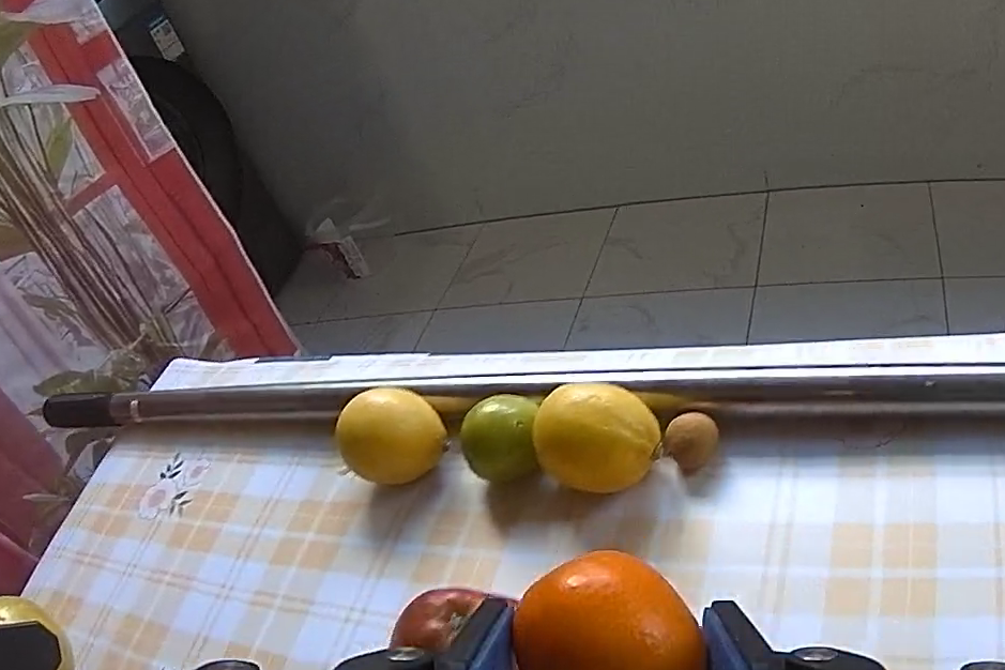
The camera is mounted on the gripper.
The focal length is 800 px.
When a scanner sweeps this picture from top to bottom, does it reach the orange located at (x=606, y=641) later than the lemon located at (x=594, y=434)?
Yes.

If this photo were converted to a disparity image with closer points shown lighter, which would be lighter, the lemon or the orange located at (x=606, y=641)?
The orange.

Suppose a radar at the camera lens pinged once. Would the echo off the lemon arrive before the echo off the orange located at (x=606, y=641)?
No.

